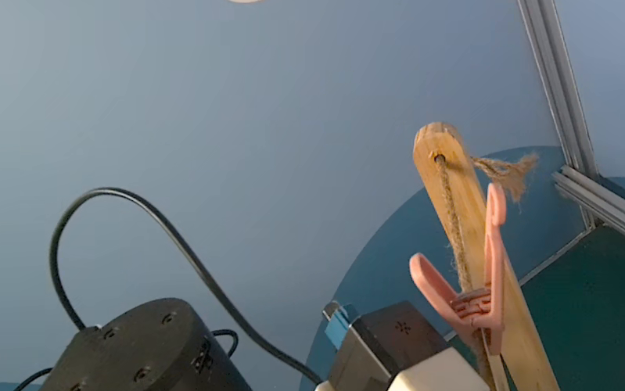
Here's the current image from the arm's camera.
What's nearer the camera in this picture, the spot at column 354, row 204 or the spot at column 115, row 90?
spot at column 115, row 90

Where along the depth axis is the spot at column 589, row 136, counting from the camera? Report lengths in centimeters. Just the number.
68.7

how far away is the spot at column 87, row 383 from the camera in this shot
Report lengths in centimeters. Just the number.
23.6

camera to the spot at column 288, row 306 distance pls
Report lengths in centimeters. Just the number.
73.0

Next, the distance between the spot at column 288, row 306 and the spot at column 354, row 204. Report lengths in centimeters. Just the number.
15.7

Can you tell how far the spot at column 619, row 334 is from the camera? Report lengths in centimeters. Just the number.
59.3

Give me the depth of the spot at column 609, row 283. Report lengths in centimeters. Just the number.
65.6

